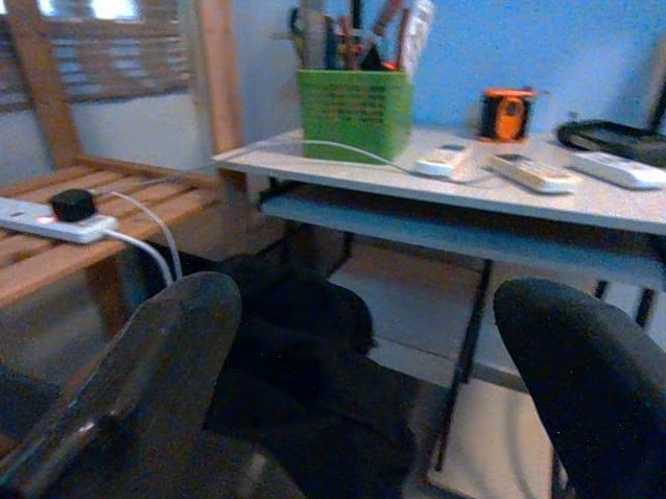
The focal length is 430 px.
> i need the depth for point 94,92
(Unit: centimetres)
92.5 centimetres
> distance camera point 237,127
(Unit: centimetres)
67.9 centimetres
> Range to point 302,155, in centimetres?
65.2 centimetres
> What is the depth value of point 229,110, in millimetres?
656 millimetres
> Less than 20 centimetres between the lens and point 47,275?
no
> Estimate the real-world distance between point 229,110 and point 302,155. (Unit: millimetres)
134 millimetres
